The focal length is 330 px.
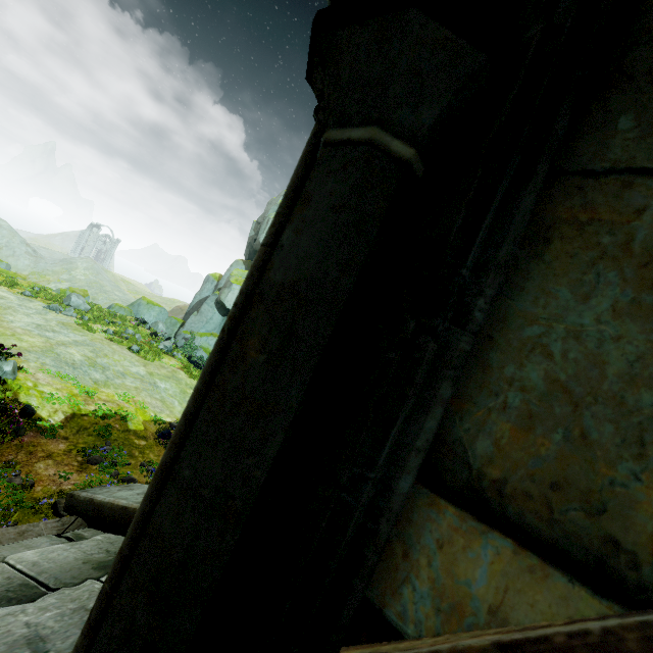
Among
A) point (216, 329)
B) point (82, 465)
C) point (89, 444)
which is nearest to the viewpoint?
point (82, 465)

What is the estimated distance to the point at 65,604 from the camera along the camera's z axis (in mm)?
1378

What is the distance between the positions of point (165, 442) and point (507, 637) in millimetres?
16280

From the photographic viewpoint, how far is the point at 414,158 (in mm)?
549

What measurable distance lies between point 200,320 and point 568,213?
104 feet

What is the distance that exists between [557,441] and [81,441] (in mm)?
14919

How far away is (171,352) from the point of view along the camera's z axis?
2436 centimetres

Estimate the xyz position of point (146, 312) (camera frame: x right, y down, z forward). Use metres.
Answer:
(-16.56, -1.27, 30.03)

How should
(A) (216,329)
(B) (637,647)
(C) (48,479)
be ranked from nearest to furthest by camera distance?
1. (B) (637,647)
2. (C) (48,479)
3. (A) (216,329)

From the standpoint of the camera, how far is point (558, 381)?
548 mm

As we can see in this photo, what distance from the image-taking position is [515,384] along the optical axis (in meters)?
0.58

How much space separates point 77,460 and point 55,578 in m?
11.8

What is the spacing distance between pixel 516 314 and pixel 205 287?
38625 mm

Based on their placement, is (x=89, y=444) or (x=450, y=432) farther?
(x=89, y=444)

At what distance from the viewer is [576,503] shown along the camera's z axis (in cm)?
50

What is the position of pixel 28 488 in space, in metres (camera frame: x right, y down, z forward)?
(-8.07, 4.37, 8.83)

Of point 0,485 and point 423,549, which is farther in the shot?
point 0,485

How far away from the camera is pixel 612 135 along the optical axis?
0.60 meters

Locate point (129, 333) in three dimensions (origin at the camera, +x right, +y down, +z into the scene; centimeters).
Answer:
(-1412, 47, 2334)

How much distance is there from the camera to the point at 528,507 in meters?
0.53

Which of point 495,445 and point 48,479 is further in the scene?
point 48,479

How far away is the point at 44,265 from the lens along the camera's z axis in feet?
192

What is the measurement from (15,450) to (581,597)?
1396 centimetres
